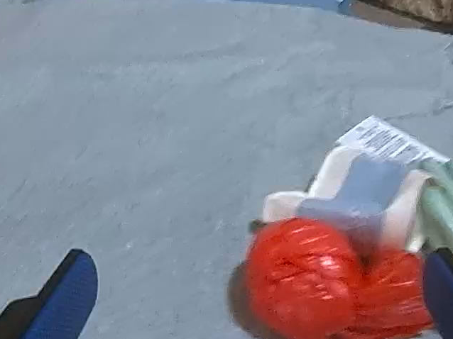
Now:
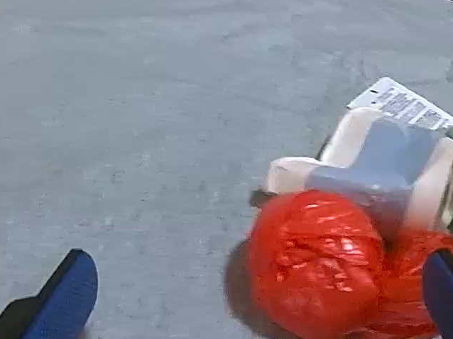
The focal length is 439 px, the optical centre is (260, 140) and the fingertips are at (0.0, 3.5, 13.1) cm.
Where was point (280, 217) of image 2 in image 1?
[270, 240]
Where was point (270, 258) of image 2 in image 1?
[264, 274]
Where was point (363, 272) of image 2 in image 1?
[340, 283]
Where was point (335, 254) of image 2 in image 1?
[316, 269]
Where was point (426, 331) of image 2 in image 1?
[399, 333]
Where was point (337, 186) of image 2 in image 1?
[321, 215]
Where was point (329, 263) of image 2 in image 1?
[311, 276]
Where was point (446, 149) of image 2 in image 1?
[414, 180]
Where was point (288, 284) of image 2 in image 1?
[279, 294]
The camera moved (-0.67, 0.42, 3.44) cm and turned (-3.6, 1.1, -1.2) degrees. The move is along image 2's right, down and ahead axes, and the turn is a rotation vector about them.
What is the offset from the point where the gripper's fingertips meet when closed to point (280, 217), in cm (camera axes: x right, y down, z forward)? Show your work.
In image 1: (270, 240)
Lens distortion: small
Without the rotation = (270, 240) rotated by (3.6, -1.1, 1.2) degrees = (260, 211)
Shift in x = 260 - 280 = -20 px
Pixels from centre = 260 - 260 = 0 px
Depth = (focal length * move right - pixels from centre * move ahead) / shift = (439 * (-0.67) - 0 * 3.44) / (-20) = (-294.13 - 0) / (-20) = -294.13 / (-20) = 14.7 cm
Right of the camera = (x - centre x) * depth / focal length = (280 - 260) * 14.7 / 439 = 0.7 cm
Down from the camera = (y - centre y) * depth / focal length = (217 - 140) * 14.7 / 439 = 2.6 cm
Offset = (right, down, depth) - fingertips = (0.7, 2.6, 14.7) - (0.0, 3.5, 13.1) = (0.7, -0.9, 1.6) cm
Is that point where the fingertips would close? no
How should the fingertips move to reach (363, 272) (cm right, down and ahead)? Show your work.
In image 1: (340, 283)
Lens distortion: small
Without the rotation = (340, 283) rotated by (3.6, -1.1, 1.2) degrees = (327, 254)
Shift in x = 327 - 363 = -36 px
Pixels from centre = 327 - 260 = 67 px
Depth = (focal length * move right - pixels from centre * move ahead) / shift = (439 * (-0.67) - 67 * 3.44) / (-36) = (-294.13 - 230.48) / (-36) = -524.61 / (-36) = 14.6 cm
Right of the camera: about 3.6 cm
Down from the camera: about 4.6 cm
Offset = (right, down, depth) - fingertips = (3.6, 4.6, 14.6) - (0.0, 3.5, 13.1) = (3.6, 1.1, 1.5) cm
Is that point where the fingertips would close? maybe
